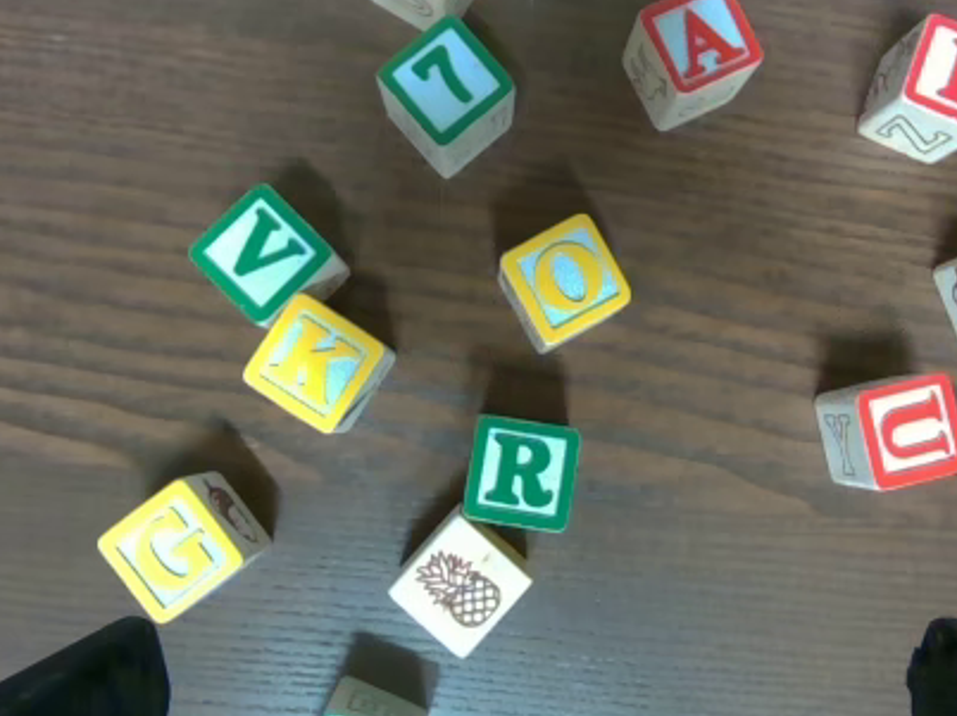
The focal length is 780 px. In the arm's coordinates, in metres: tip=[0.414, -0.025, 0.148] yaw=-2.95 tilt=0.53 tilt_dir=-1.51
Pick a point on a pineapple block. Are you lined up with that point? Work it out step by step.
Pineapple block: pixel (465, 581)
Going straight down, the gripper lands at: (493, 539)
Offset right in the picture ≈ -0.007 m
Offset up in the picture ≈ -0.012 m
Picture right, in the arm's axes = (cos(yaw), sin(yaw)) = (cos(-2.95), sin(-2.95)) = (-0.982, -0.190)
Picture up, in the arm's axes = (-sin(yaw), cos(yaw)) = (0.190, -0.982)
Move = offset right × picture right + offset up × picture up = -0.007 × (-0.982, -0.190) + (-0.012) × (0.190, -0.982) = (0.005, 0.013) m
Goal = tip + move = (0.414, -0.025) + (0.005, 0.013) = (0.419, -0.012) m
Length of the move = √(0.005² + 0.013²) = 0.014 m
Lined up (within 0.02 m)? 0.014 < 0.02, so yes
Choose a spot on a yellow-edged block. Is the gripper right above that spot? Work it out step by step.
Yellow-edged block: pixel (565, 286)
Going straight down, the gripper lands at: (493, 539)
Offset right in the picture ≈ 0.020 m
Offset up in the picture ≈ 0.072 m
Picture right, in the arm's axes = (cos(yaw), sin(yaw)) = (cos(-2.95), sin(-2.95)) = (-0.982, -0.190)
Picture up, in the arm's axes = (-sin(yaw), cos(yaw)) = (0.190, -0.982)
Move = offset right × picture right + offset up × picture up = 0.020 × (-0.982, -0.190) + 0.072 × (0.190, -0.982) = (-0.006, -0.075) m
Goal = tip + move = (0.414, -0.025) + (-0.006, -0.075) = (0.408, -0.100) m
Length of the move = √((-0.006)² + (-0.075)²) = 0.075 m
Lined up (within 0.02 m)? 0.075 ≥ 0.02, so no
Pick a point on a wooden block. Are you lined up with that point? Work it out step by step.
Wooden block: pixel (179, 545)
Going straight down, the gripper lands at: (493, 539)
Offset right in the picture ≈ -0.087 m
Offset up in the picture ≈ -0.002 m
Picture right, in the arm's axes = (cos(yaw), sin(yaw)) = (cos(-2.95), sin(-2.95)) = (-0.982, -0.190)
Picture up, in the arm's axes = (-sin(yaw), cos(yaw)) = (0.190, -0.982)
Move = offset right × picture right + offset up × picture up = -0.087 × (-0.982, -0.190) + (-0.002) × (0.190, -0.982) = (0.085, 0.018) m
Goal = tip + move = (0.414, -0.025) + (0.085, 0.018) = (0.499, -0.007) m
Length of the move = √(0.085² + 0.018²) = 0.087 m
Lined up (within 0.02 m)? 0.087 ≥ 0.02, so no
